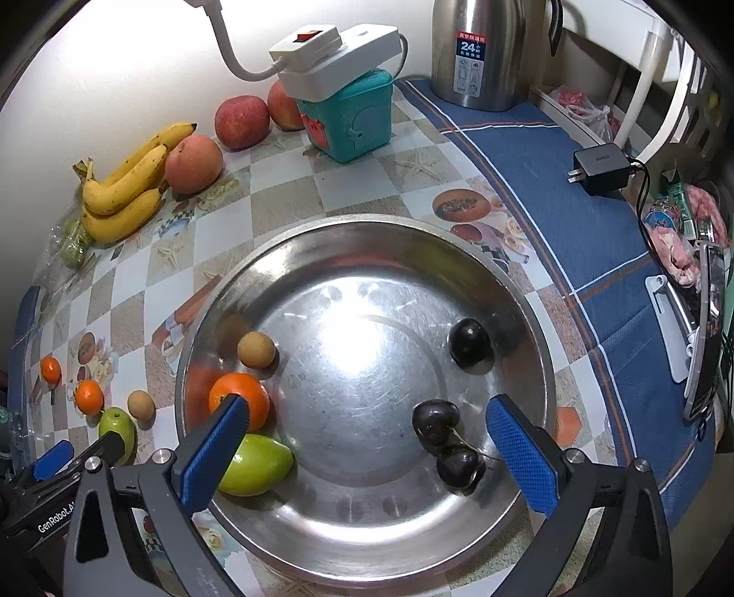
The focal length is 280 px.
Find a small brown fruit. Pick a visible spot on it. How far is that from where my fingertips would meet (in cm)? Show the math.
Where the fingertips would meet: at (368, 393), depth ≈ 12.9 cm
Small brown fruit: at (256, 350), depth ≈ 17.0 cm
Forward = object depth - fingertip depth = 17.0 - 12.9 = 4.1 cm
Right of the fingertips ≈ -7.1 cm
Down from the fingertips ≈ -1.4 cm
Straight-line distance = √(forward² + right² + down²) = √(4.1² + (-7.1)² + (-1.4)²) = 8.3 cm
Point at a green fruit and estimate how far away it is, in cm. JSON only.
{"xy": [257, 465], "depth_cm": 13.2}
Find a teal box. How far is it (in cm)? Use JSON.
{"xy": [353, 117], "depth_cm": 20.5}
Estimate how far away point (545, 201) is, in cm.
21.7
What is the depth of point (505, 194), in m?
0.222
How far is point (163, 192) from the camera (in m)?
0.261
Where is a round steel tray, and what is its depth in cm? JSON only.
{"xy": [349, 239], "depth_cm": 18.9}
